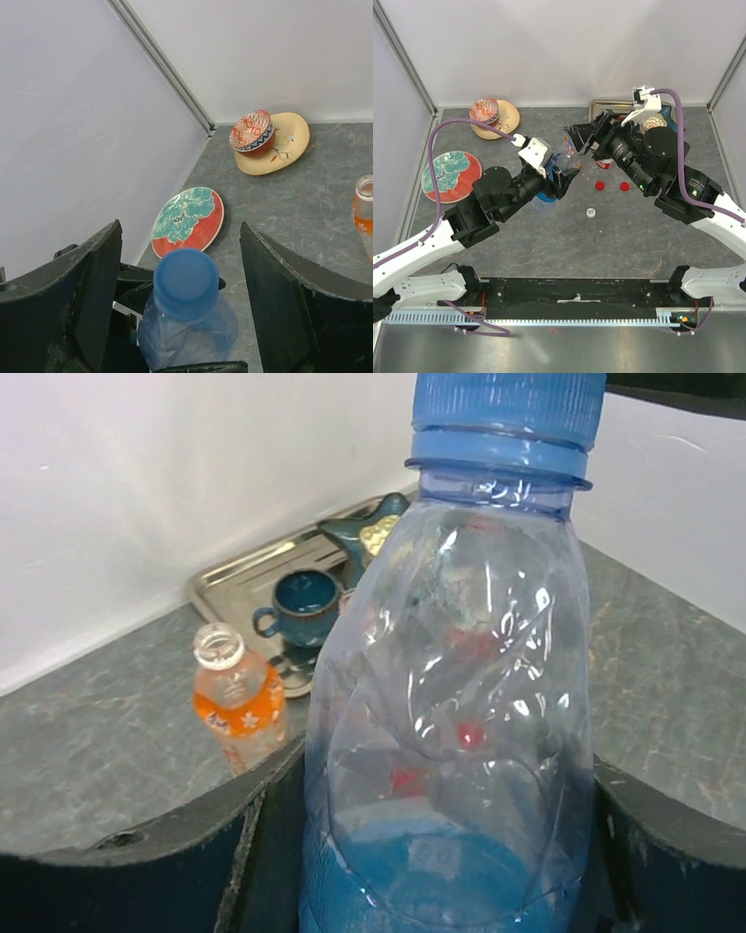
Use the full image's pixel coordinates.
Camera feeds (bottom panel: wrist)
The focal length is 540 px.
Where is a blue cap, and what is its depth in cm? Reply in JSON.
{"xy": [506, 385], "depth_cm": 7.9}
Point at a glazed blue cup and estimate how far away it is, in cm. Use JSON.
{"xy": [300, 599], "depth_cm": 63.2}
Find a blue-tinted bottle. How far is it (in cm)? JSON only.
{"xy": [448, 793], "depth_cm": 8.6}
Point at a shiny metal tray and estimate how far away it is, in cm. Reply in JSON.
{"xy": [235, 575], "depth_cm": 71.7}
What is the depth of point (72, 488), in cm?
54.6
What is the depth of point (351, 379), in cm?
70.9
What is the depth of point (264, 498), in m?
0.72
